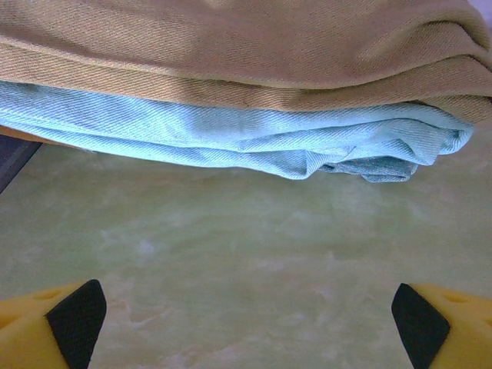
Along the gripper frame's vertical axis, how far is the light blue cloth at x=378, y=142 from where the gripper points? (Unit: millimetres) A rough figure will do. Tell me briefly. 7 millimetres up relative to the gripper axis.
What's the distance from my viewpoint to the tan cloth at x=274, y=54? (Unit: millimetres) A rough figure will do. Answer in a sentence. The depth is 158 millimetres.
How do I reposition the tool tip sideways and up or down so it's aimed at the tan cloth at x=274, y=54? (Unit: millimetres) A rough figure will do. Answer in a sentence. Jog 12 millimetres to the right and 55 millimetres up.
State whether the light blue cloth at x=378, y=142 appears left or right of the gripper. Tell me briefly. Right, as far as I can tell.
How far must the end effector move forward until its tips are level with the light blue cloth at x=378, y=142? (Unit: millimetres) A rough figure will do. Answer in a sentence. That'd be 100 millimetres.
